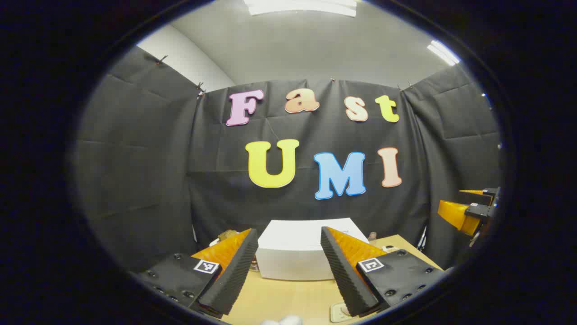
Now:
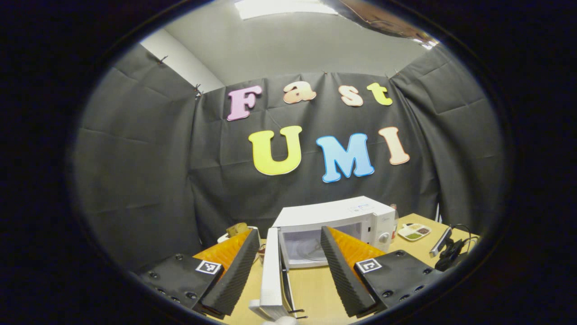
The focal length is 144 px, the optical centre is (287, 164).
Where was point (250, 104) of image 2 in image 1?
[250, 109]
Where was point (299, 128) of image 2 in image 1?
[296, 142]
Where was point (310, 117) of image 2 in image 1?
[310, 129]
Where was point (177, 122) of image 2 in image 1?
[176, 125]
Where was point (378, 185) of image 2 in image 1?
[366, 206]
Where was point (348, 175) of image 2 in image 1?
[340, 193]
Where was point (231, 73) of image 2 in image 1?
[238, 71]
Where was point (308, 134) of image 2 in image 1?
[306, 148]
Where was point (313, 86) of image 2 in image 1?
[317, 95]
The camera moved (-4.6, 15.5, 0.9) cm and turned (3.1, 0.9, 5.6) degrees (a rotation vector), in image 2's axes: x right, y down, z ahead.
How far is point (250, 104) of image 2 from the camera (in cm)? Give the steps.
Match in image 1: (250, 109)
Lens distortion: too large to triangulate
Estimated depth ≈ 105.4 cm
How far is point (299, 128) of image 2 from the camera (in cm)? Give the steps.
Match in image 1: (296, 142)
Lens distortion: too large to triangulate
Estimated depth ≈ 95.0 cm
